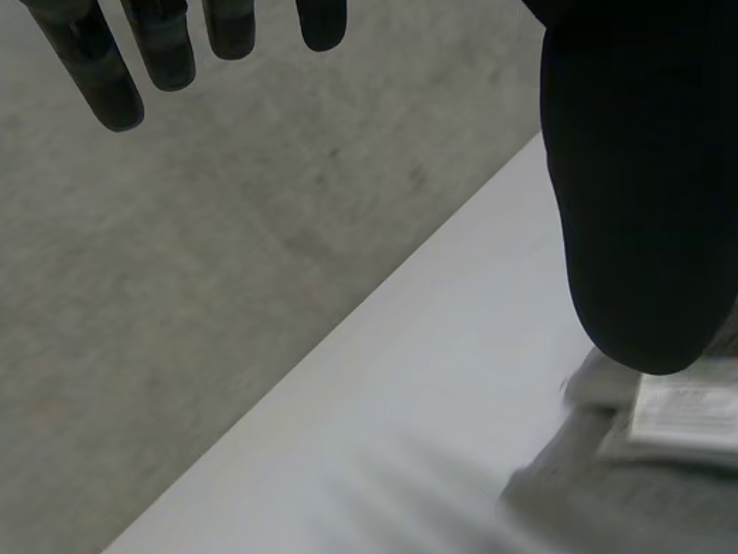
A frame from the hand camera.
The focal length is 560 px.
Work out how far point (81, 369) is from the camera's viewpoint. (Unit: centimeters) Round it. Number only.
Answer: 58
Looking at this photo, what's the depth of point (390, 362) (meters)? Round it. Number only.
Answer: 0.51
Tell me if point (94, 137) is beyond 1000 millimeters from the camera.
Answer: No
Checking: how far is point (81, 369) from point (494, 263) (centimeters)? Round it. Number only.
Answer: 44
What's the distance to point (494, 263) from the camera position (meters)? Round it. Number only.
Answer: 0.53
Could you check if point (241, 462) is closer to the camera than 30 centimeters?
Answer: No
